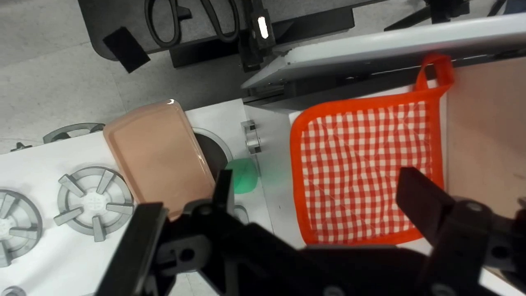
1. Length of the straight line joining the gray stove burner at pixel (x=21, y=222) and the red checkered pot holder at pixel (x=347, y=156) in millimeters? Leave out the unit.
622
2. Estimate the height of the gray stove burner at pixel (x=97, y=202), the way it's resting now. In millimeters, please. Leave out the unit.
17
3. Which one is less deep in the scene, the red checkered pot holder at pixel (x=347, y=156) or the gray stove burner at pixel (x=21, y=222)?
red checkered pot holder
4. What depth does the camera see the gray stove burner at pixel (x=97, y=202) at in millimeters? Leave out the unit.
558
